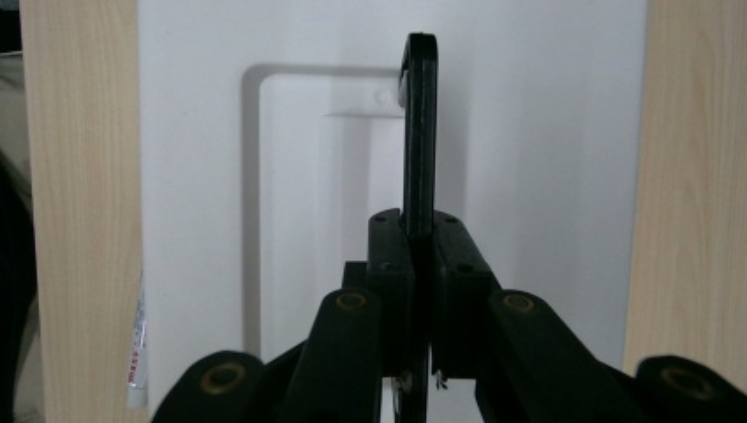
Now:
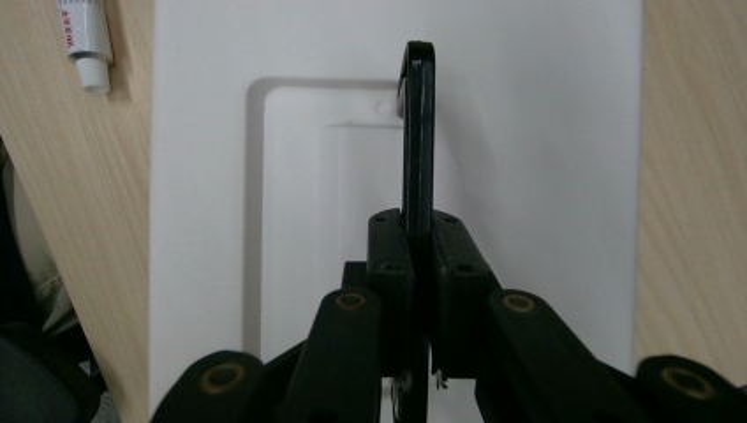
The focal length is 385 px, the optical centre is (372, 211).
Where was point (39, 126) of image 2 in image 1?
[79, 394]
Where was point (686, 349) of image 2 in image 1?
out of view
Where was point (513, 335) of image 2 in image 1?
on the gripper
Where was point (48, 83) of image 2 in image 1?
[99, 365]
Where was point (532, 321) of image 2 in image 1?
on the gripper
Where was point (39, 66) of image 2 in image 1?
[97, 350]
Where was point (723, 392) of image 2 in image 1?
on the gripper
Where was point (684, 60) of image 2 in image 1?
out of view
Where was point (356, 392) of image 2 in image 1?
on the gripper
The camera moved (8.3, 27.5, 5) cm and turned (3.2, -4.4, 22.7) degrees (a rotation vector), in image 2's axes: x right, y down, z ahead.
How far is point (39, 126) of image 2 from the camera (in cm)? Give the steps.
Same point in image 1: (79, 394)
Lens distortion: small
Without the rotation = (79, 394) rotated by (-3.2, 4.4, -22.7) degrees = (207, 505)
Shift in y = 505 − 126 = 379 px
Pixels from centre = 505 − 211 = 294 px
Depth = (focal length × move down − pixels from centre × move ahead) ÷ shift = (385 × 27.5 − 294 × 5) ÷ 379 = (10587.5 − 1470) ÷ 379 = 9117.5 ÷ 379 = 24.1 cm
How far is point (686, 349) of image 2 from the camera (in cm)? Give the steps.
Same point in image 1: out of view, so can't triangulate
Estimated depth ≈ 24.6 cm
